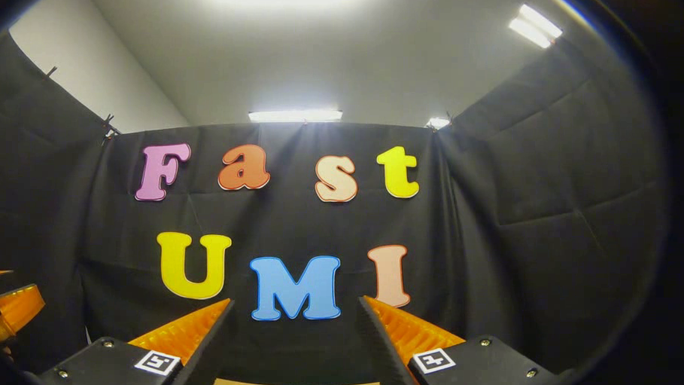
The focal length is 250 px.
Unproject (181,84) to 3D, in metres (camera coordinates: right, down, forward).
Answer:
(-1.832, -1.533, 2.138)

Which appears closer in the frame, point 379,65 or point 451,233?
point 451,233

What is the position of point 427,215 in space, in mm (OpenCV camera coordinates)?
(380, 107, 1007)

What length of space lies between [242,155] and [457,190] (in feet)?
3.17

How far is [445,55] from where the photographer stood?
2.03 m

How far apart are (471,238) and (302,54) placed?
2.34 m

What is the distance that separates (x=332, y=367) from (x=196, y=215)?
923 millimetres

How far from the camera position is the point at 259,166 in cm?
100.1

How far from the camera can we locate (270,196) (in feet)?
3.15

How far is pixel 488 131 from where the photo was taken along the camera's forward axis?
828mm

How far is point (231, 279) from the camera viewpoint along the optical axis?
2.605ft

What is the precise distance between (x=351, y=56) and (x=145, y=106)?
241.0cm

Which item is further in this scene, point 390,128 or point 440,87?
point 440,87

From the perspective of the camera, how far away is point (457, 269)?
871mm

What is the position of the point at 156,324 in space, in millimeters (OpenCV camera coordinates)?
(-723, 624, 619)

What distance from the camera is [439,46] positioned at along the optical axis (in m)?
1.91

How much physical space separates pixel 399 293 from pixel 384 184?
52.6 cm

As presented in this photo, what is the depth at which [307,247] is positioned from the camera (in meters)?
0.90

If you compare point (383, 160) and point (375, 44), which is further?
point (375, 44)

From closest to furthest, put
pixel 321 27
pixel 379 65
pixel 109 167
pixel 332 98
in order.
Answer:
pixel 109 167, pixel 321 27, pixel 379 65, pixel 332 98

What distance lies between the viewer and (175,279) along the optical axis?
2.366 ft

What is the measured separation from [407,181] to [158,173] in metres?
1.14

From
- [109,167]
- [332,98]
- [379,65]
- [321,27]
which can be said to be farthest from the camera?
[332,98]
